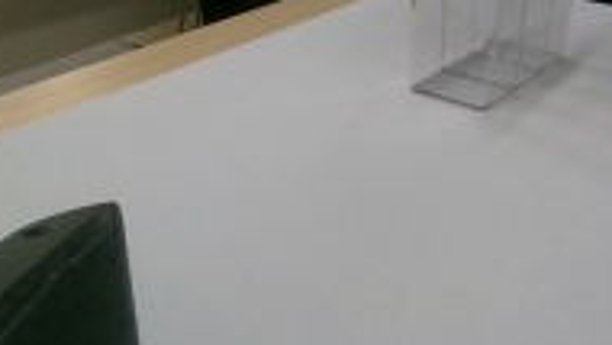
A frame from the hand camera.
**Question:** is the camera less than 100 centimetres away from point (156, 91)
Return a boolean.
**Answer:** true

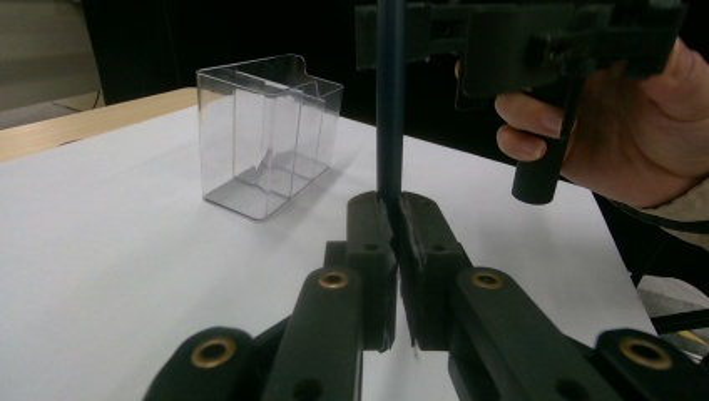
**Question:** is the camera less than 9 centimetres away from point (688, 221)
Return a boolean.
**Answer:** false

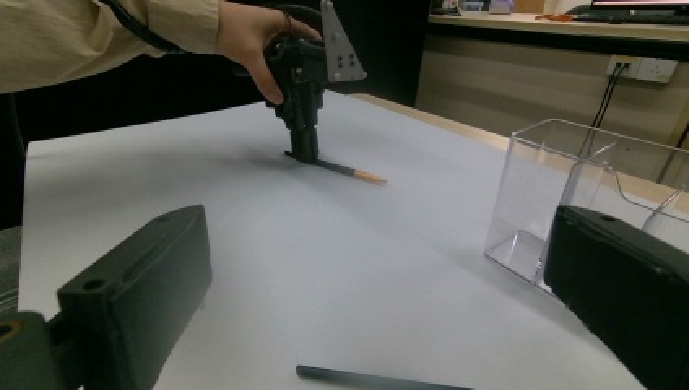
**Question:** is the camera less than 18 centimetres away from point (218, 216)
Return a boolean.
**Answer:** false

